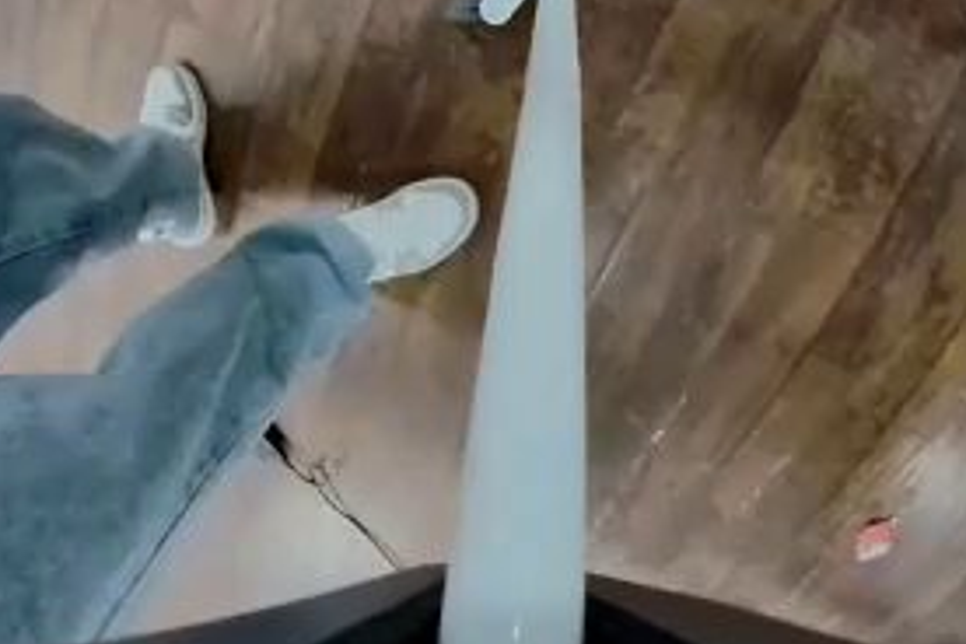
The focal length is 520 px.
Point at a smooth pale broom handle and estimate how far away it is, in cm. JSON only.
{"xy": [512, 638], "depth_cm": 7.9}
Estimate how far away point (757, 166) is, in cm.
56.1
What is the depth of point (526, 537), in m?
0.09
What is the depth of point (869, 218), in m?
0.55
